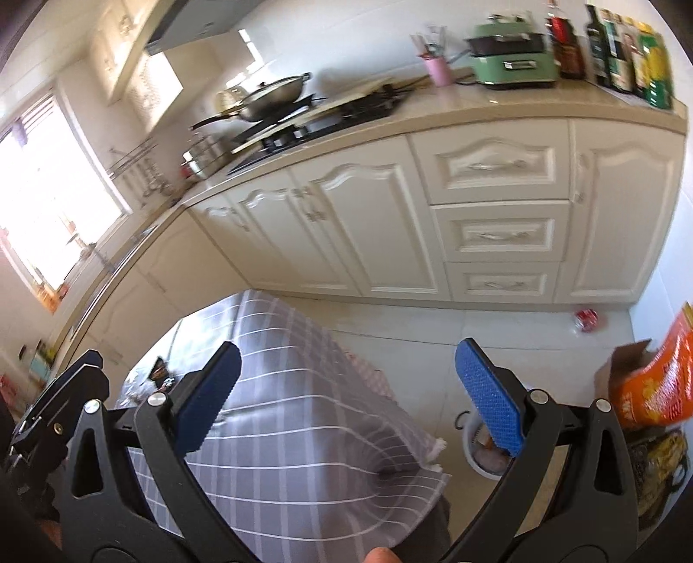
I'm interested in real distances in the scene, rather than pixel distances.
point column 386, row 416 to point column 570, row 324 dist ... 91.5 centimeters
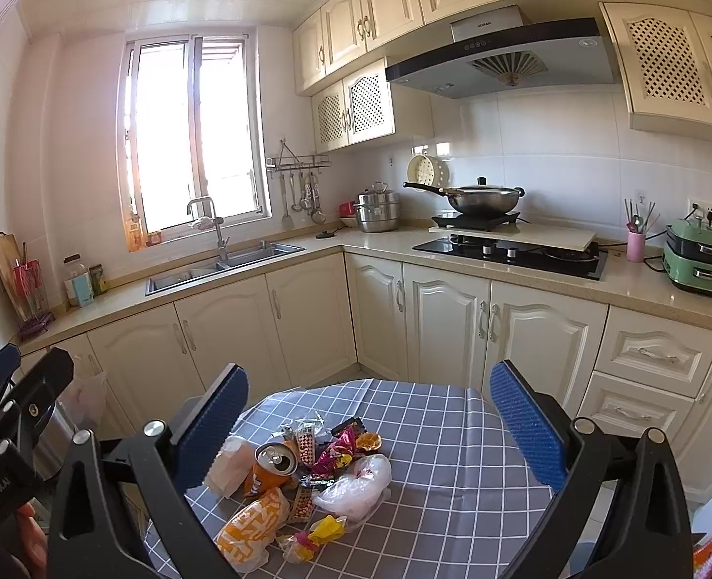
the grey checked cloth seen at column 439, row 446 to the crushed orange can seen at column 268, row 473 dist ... 24.9 centimeters
